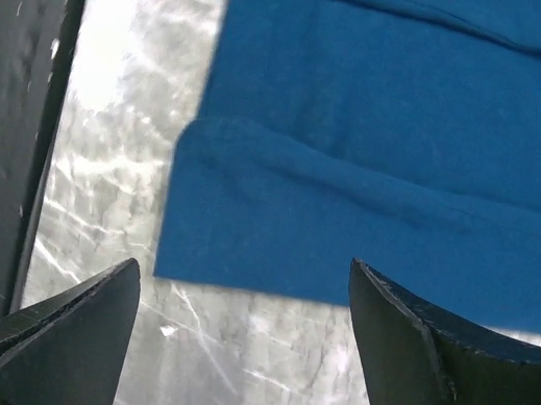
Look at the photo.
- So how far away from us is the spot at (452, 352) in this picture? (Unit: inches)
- Close to 2.8 inches.
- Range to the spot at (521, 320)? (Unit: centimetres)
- It's about 26.5 centimetres away.
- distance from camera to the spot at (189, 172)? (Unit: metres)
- 0.211 metres from the camera.
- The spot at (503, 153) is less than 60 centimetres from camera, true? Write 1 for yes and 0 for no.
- 1
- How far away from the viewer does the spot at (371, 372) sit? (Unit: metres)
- Depth: 0.117 metres.
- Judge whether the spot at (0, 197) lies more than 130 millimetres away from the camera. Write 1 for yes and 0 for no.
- 1
